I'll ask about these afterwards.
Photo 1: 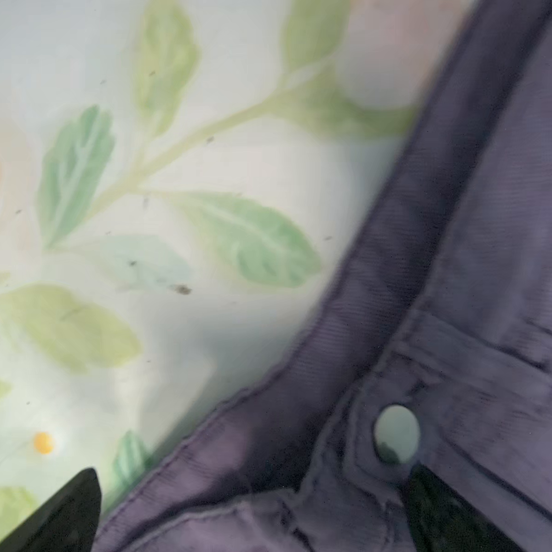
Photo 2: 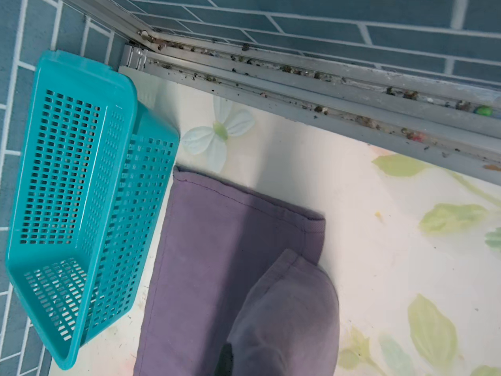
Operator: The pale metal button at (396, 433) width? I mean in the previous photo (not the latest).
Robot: Somewhere near 1.5 cm.
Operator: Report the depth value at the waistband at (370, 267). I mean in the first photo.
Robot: 10.9 cm from the camera.
